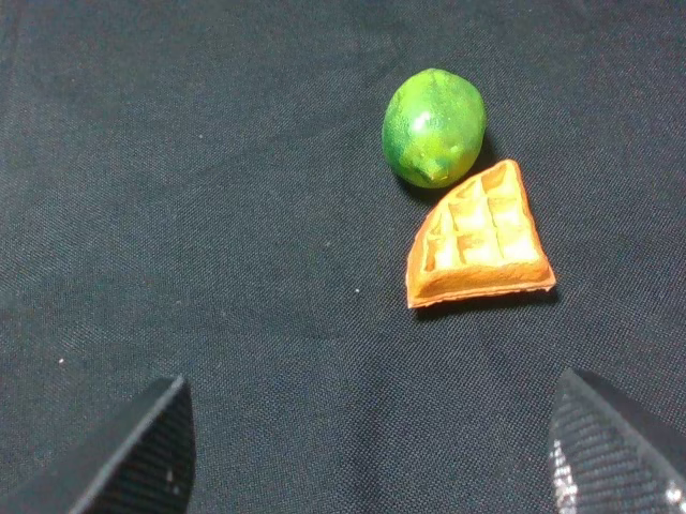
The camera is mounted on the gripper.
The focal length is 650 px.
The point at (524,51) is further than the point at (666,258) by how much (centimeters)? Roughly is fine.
That's about 9cm.
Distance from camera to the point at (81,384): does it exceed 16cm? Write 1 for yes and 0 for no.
1
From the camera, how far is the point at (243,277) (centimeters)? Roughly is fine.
The depth is 40cm.
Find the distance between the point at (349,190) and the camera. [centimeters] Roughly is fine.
That's 43cm.
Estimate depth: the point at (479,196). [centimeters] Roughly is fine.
Looks like 39cm.
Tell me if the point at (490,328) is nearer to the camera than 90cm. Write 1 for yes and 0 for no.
1
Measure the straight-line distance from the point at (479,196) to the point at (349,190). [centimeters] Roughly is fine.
Around 9cm, point to point.
